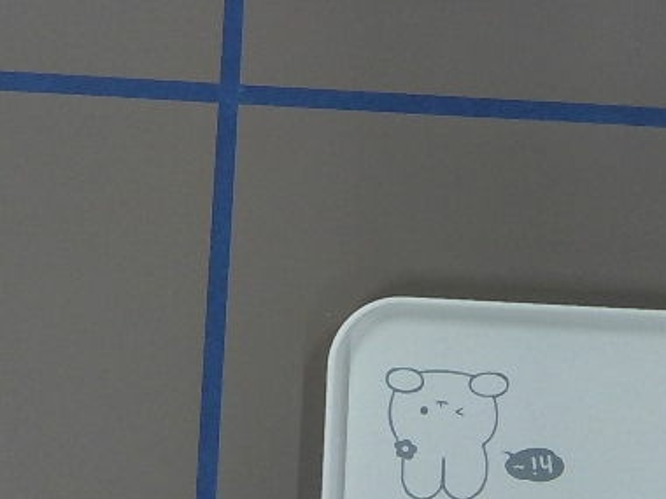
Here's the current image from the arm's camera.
camera range to the point at <481, 83>: 407 millimeters.
point-to-point distance the point at <290, 217>–the point at <489, 330>: 113 millimeters.
the point at <489, 330> depth (from camera): 407 millimeters.
Distance (the point at <502, 461>, the point at <517, 63>): 197 millimeters.
the point at <407, 291> depth (from camera): 408 millimeters.
